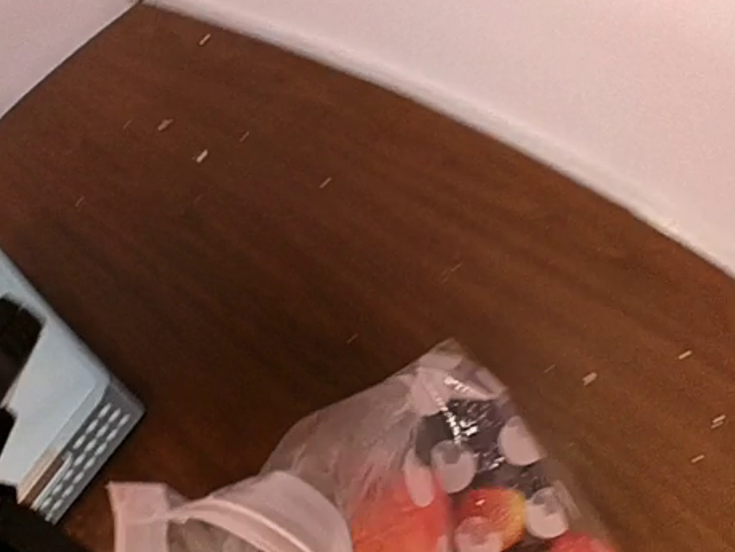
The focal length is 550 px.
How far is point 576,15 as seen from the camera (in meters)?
0.379

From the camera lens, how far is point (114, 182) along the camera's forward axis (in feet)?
1.711

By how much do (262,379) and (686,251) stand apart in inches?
14.56

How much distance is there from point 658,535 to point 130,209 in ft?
1.755

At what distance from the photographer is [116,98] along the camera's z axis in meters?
0.592

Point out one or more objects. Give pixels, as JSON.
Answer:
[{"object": "white zipper", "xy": [291, 512]}]

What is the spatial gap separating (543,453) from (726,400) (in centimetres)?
15.8

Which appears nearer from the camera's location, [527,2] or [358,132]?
[527,2]

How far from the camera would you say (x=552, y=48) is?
420mm

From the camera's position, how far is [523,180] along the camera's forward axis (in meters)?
0.467

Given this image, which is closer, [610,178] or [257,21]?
[610,178]

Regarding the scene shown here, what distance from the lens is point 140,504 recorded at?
15.2 centimetres

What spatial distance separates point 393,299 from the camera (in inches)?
16.65

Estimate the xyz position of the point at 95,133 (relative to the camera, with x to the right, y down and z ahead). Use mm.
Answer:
(-314, -169, 566)

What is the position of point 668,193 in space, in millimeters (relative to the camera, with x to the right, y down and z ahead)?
(271, -77, 438)

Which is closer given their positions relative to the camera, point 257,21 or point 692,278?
point 692,278

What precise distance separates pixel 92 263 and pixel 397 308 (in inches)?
11.47

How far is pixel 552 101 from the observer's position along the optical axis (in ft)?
1.517
